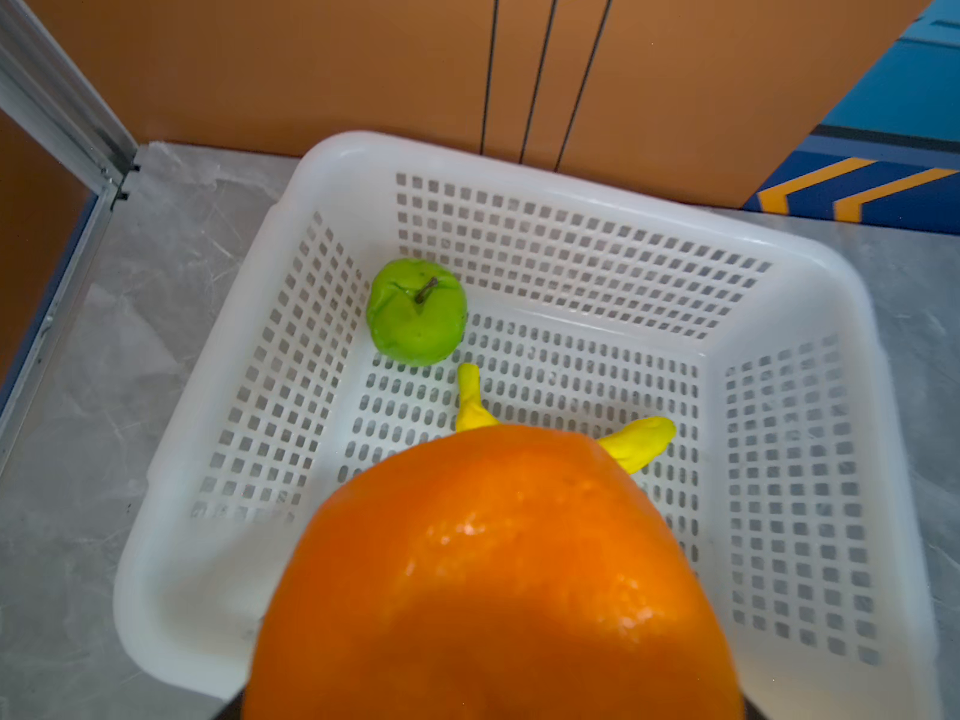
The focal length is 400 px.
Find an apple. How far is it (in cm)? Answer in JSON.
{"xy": [415, 313], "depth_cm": 25.0}
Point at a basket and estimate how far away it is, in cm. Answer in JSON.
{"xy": [550, 187], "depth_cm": 24.7}
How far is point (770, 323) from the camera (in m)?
0.285
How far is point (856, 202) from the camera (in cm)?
41.6
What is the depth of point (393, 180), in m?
0.257
